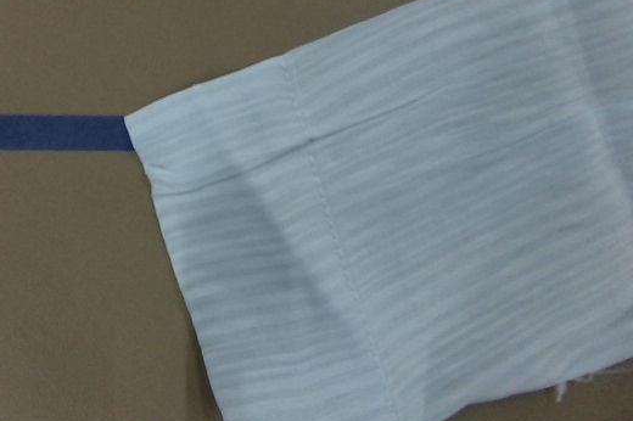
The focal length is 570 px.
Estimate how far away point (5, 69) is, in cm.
15.6
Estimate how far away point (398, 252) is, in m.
0.162
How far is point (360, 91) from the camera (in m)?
0.162
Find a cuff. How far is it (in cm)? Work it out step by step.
Location: (244, 218)
Edges: (183, 295), (334, 247)
Size in pixels = sqrt((334 - 183)**2 + (295 - 247)**2) = 158 px
True size ~ 4.5 cm
Distance from the camera = focal length * true size / size in pixels = 570 * 4.5 / 158 = 16.2 cm
